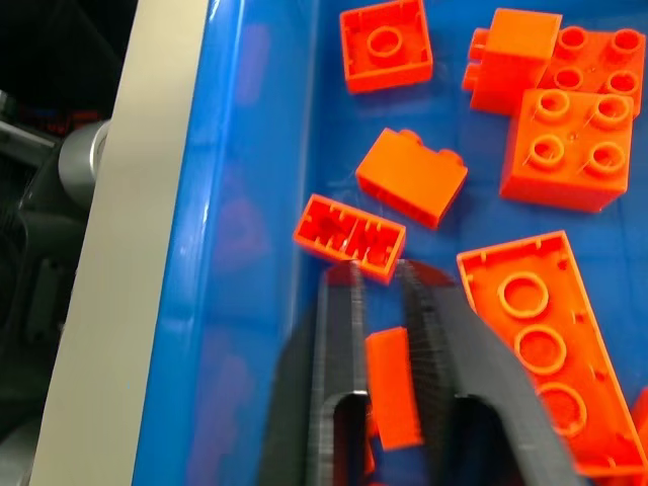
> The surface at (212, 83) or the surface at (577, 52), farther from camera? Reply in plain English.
The surface at (577, 52) is deeper.
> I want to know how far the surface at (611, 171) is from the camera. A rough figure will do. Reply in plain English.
The camera is 12 centimeters from the surface at (611, 171).
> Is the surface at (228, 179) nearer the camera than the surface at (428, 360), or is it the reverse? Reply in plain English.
That's the surface at (428, 360).
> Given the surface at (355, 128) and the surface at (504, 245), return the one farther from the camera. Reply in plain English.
It would be the surface at (355, 128).
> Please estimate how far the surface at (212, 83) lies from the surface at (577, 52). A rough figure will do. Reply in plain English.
roughly 13 centimeters
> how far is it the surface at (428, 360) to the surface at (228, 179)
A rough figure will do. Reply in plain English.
I'd say 6 centimeters.
